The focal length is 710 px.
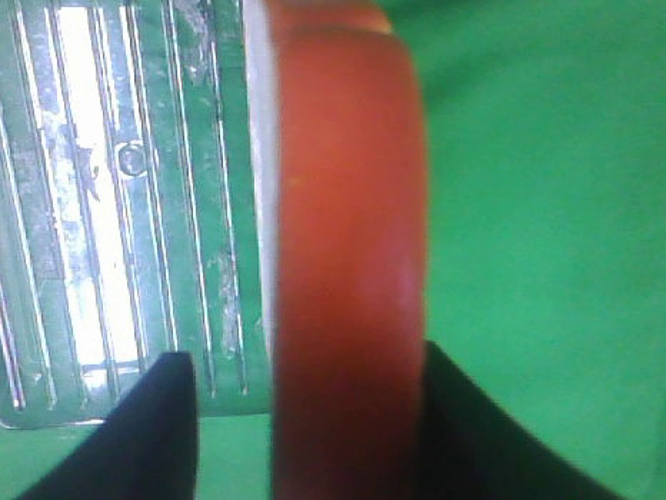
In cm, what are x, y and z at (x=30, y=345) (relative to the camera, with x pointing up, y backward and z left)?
(-3.2, -24.0, 10.3)

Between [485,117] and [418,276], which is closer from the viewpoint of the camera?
[418,276]

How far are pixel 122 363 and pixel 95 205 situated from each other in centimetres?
5.7

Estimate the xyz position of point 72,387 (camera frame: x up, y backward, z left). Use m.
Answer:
(-0.048, -0.246, 0.090)

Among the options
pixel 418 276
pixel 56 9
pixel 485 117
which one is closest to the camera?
pixel 418 276

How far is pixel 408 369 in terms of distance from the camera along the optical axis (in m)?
0.09

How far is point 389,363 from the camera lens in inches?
3.40

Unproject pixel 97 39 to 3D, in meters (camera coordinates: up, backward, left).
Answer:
(0.063, -0.207, 0.070)

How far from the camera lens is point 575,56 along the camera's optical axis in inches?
8.71

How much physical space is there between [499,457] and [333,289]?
27 millimetres

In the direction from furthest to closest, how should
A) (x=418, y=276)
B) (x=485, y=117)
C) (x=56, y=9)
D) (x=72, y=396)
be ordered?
(x=72, y=396) > (x=485, y=117) > (x=56, y=9) > (x=418, y=276)

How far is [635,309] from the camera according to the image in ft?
0.83

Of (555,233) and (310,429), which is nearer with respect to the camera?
(310,429)

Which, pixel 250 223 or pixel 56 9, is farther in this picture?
pixel 250 223

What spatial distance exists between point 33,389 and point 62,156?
0.08m

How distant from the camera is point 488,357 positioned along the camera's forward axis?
25.6cm

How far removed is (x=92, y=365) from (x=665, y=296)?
0.645 ft

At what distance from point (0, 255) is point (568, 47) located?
0.623ft

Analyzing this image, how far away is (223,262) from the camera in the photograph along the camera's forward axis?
0.23 metres

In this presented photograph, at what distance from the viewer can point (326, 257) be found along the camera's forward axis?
82 mm

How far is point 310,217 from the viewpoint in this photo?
82 mm

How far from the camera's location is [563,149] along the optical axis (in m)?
0.23

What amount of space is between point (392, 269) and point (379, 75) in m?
0.02
